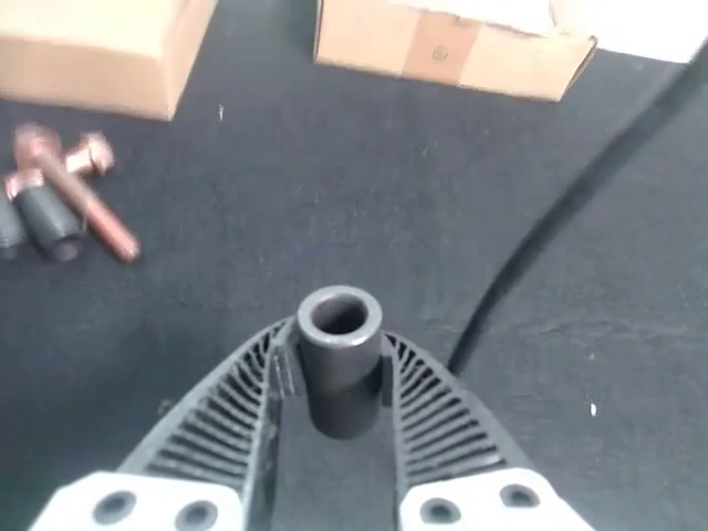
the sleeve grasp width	0.019 m.
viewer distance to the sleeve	0.114 m.
